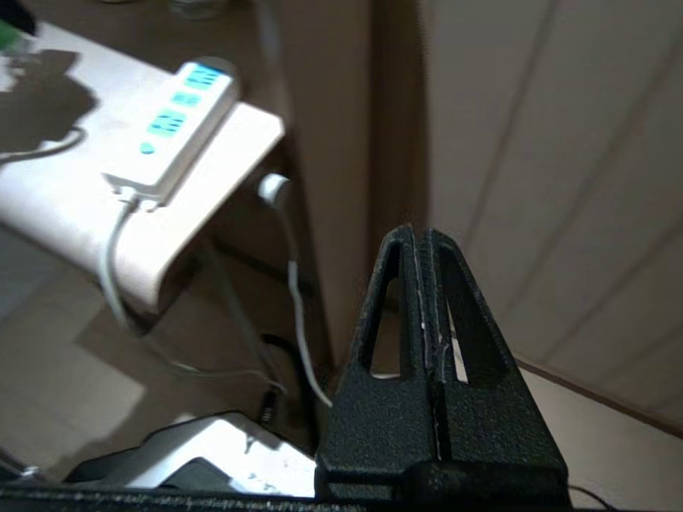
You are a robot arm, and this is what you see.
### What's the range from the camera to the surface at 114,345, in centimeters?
Maybe 120.0 cm.

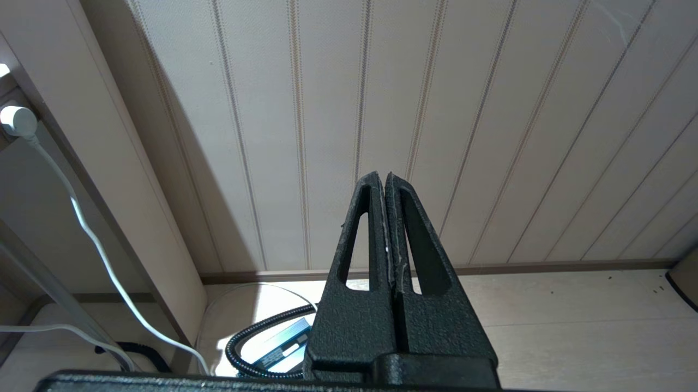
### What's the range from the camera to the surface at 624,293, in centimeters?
Maybe 86.9 cm.

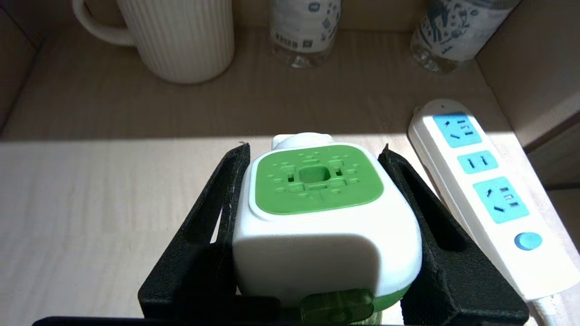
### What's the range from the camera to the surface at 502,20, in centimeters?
Maybe 26.9 cm.

